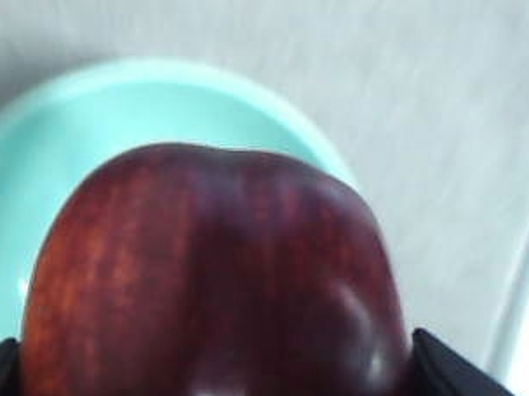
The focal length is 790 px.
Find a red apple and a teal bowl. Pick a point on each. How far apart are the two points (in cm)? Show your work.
Red apple: at (214, 353), depth ≈ 10.0 cm
Teal bowl: at (145, 92), depth ≈ 22.0 cm
Difference across the image ≈ 4.9 cm
Depth difference = 22.0 − 10.0 = 12.0 cm
Straight-line distance = √(difference across the image² + depth difference²) = √(4.9² + 12.0²) = 13.0 cm
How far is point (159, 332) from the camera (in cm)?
10.1
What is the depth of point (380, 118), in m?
0.301
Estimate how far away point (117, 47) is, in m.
0.274
